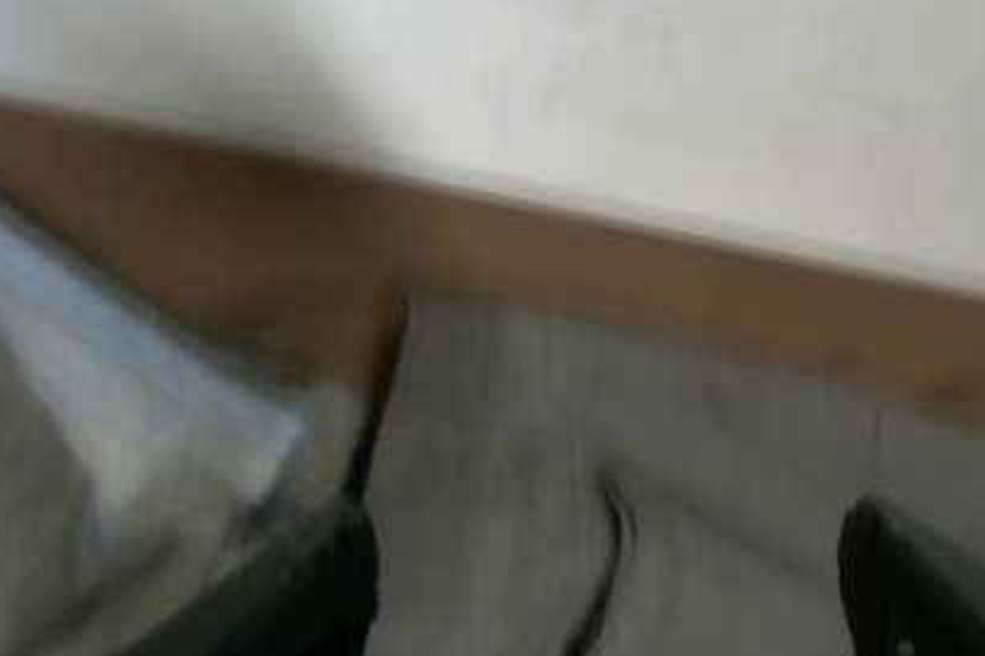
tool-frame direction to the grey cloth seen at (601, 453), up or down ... down
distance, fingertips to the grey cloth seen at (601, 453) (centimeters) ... 30.0
